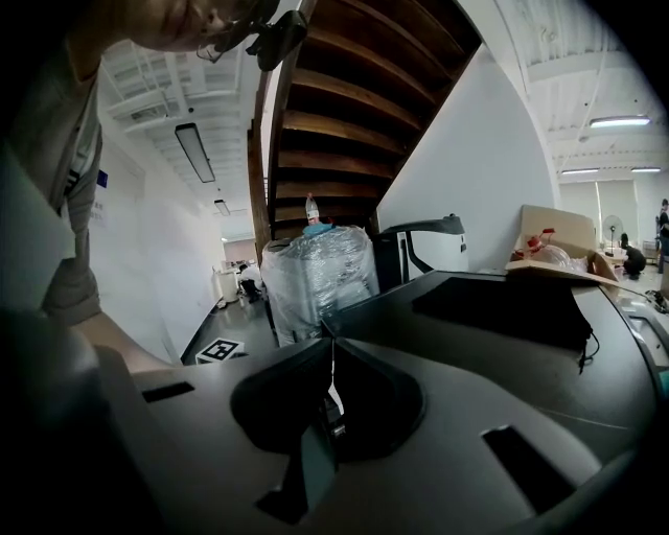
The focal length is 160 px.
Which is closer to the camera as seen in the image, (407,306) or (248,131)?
(407,306)

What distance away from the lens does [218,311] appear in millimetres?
2925

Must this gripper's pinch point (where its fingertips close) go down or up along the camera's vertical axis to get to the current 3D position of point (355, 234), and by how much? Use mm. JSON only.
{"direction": "up", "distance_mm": 200}

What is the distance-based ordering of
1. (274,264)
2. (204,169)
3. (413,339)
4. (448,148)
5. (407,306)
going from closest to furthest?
(413,339) → (407,306) → (274,264) → (448,148) → (204,169)

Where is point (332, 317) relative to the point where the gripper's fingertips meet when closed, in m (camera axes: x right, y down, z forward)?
(0.000, 0.073, 0.259)

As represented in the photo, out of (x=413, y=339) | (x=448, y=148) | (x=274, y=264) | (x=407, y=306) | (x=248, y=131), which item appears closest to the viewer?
(x=413, y=339)

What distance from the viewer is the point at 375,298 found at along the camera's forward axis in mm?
440

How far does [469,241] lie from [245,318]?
10.854ft

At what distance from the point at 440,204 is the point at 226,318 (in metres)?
3.68

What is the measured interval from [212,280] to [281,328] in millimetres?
3573

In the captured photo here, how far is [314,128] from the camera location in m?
0.84

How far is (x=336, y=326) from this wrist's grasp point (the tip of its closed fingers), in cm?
23.1

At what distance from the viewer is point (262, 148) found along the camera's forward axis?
1267 millimetres

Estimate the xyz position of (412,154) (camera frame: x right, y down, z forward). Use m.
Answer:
(0.739, -1.063, 1.257)

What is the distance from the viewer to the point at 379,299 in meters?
0.43

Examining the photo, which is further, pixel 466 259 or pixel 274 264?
pixel 466 259

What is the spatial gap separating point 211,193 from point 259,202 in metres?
2.55

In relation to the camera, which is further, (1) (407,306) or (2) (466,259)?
(2) (466,259)

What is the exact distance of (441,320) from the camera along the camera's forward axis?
0.873 ft

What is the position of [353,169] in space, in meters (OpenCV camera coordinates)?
(0.159, -0.831, 1.266)

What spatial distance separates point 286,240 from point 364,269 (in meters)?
0.39

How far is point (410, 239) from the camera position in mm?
1020

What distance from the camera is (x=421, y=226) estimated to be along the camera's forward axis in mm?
966

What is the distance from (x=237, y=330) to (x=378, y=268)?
227.2 cm

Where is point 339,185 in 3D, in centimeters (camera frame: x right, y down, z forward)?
(3.4, -77.6, 146.2)

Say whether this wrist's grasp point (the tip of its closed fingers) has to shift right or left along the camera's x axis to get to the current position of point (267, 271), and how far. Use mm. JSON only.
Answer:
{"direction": "left", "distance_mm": 381}

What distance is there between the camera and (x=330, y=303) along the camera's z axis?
2.231ft
